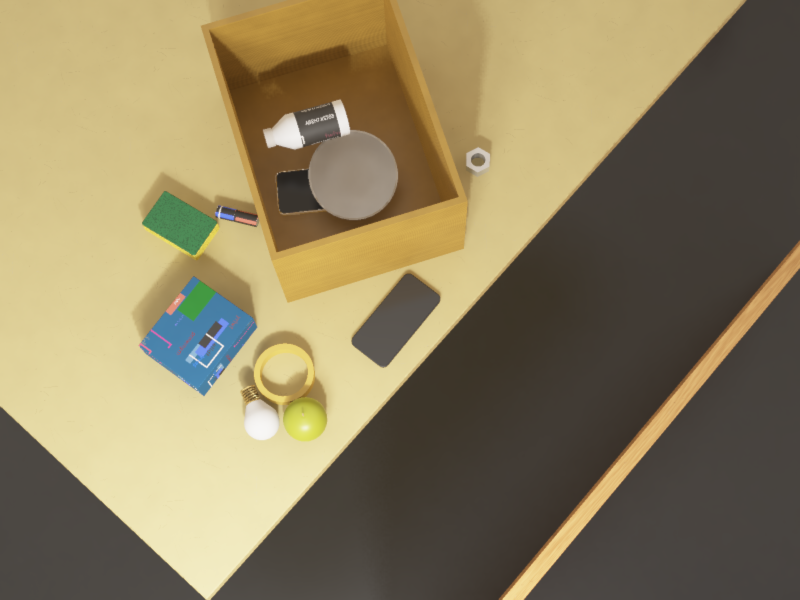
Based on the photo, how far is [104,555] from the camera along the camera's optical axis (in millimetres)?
2906

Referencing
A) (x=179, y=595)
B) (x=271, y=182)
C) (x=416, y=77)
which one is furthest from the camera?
(x=179, y=595)

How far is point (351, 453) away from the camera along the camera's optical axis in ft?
9.71

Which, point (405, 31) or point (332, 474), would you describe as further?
point (332, 474)

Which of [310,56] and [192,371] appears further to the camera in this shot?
[310,56]

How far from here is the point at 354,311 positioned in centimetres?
207.7

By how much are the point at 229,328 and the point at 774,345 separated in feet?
4.97

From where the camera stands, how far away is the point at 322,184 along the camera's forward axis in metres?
2.10

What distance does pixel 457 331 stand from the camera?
9.955 ft

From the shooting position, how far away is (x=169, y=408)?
6.690 feet

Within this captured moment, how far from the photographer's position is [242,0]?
2239 mm

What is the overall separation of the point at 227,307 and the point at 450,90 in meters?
0.54

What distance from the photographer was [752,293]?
304.4 centimetres

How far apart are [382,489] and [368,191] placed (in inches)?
40.10

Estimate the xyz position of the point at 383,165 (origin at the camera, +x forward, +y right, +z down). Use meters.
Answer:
(2.112, -0.027, -0.221)

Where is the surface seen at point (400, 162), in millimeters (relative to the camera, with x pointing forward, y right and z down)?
(2144, 1, -229)

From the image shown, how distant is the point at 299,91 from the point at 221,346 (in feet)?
1.56
